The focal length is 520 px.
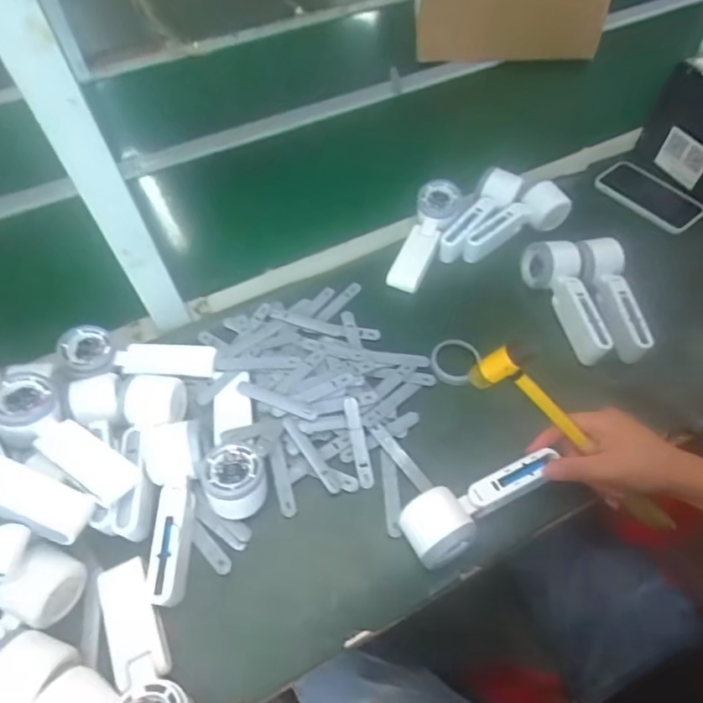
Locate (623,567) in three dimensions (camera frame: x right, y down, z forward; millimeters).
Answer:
(337, 267, 639)

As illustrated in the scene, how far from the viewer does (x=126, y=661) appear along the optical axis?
41.8 cm

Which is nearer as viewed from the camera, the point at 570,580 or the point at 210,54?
the point at 570,580

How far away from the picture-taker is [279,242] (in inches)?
48.85

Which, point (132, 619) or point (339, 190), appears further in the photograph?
point (339, 190)

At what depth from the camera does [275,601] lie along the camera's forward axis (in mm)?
467

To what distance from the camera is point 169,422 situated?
20.50 inches

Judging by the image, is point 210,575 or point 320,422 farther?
point 320,422

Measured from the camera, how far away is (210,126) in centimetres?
137.9

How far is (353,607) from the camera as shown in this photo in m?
0.465

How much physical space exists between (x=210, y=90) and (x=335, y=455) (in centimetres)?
107.1

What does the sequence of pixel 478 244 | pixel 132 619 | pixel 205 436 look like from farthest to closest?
pixel 478 244 → pixel 205 436 → pixel 132 619

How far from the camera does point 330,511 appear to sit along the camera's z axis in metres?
0.509

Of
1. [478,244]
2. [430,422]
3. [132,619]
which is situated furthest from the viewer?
[478,244]

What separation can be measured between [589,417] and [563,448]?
0.138 feet

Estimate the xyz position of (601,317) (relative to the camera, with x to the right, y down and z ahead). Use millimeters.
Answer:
(283, -39, 587)

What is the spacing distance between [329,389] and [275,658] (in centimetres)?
25.5

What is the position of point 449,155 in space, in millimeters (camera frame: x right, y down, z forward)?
(227, -455, 1200)

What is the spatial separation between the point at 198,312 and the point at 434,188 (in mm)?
353

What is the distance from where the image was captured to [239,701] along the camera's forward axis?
42.3 cm

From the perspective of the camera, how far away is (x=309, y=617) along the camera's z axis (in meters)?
0.462

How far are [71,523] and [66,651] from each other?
10.0cm

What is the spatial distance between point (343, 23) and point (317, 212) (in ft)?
1.396
